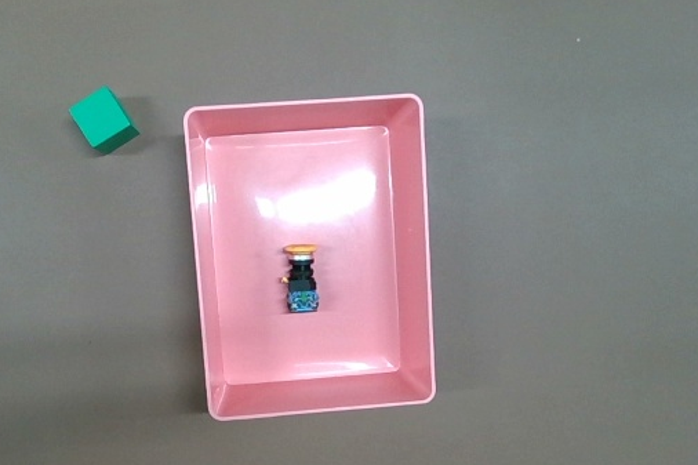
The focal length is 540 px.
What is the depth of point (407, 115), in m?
0.561
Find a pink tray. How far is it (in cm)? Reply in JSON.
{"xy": [324, 171], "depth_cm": 63.1}
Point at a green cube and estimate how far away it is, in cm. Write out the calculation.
Location: (101, 116)
Endpoints: (83, 134), (123, 109)
Span in the image = √((123 − 83)² + (134 − 109)²) = 47 px
True span ≈ 5.1 cm
Distance from the camera = focal length × true span / span in the image = 540 × 5.1 / 47 = 58.6 cm
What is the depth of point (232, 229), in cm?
63.6
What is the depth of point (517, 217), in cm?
64.7
